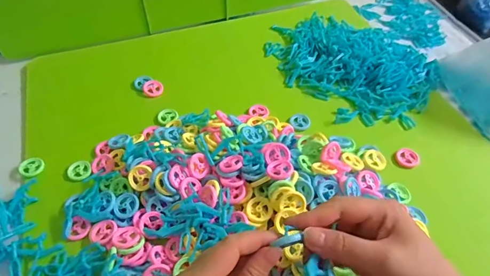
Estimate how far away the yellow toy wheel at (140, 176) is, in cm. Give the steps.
Edge pixels: (140, 164), (140, 191)
True size ≈ 3.2 cm
Apparent size = 191 − 164 = 27 px
Focal length ≈ 370 px
Depth = focal length × true size ÷ apparent size = 370 × 3.2 ÷ 27 = 43.9 cm
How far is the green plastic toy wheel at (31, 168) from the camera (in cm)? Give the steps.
Edge pixels: (17, 167), (44, 167)
True size ≈ 3.4 cm
Apparent size = 44 − 17 = 27 px
Depth = focal length × true size ÷ apparent size = 370 × 3.4 ÷ 27 = 46.6 cm
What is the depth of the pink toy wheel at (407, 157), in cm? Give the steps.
Edge pixels: (394, 158), (420, 158)
True size ≈ 3.5 cm
Apparent size = 420 − 394 = 26 px
Depth = focal length × true size ÷ apparent size = 370 × 3.5 ÷ 26 = 49.8 cm
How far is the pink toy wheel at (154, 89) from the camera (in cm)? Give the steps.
Edge pixels: (142, 88), (163, 88)
True size ≈ 3.3 cm
Apparent size = 163 − 142 = 21 px
Depth = focal length × true size ÷ apparent size = 370 × 3.3 ÷ 21 = 58.1 cm
